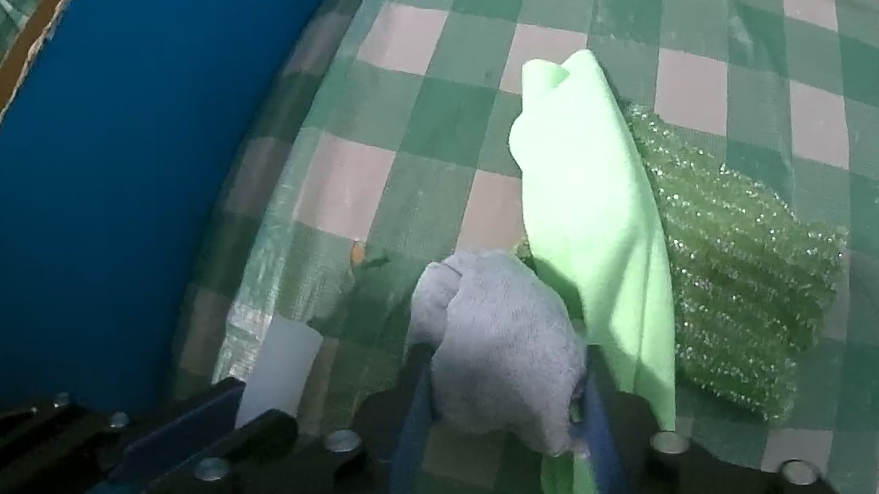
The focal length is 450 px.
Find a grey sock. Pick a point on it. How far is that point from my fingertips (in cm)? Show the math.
Where the fingertips would meet: at (508, 372), depth: about 12.9 cm
Grey sock: at (509, 351), depth: about 10.6 cm
Ahead = object depth - fingertip depth = 10.6 - 12.9 = -2.3 cm
Right of the fingertips: about 0.0 cm
Down from the fingertips: about -1.2 cm
Total distance = sqrt(ahead^2 + right^2 + down^2) = sqrt((-2.3)^2 + 0.0^2 + (-1.2)^2) = 2.6 cm
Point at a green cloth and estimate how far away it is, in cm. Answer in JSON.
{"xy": [589, 207], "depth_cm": 12.7}
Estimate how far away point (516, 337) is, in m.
0.107
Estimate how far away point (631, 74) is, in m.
0.164
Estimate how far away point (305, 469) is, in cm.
6.7
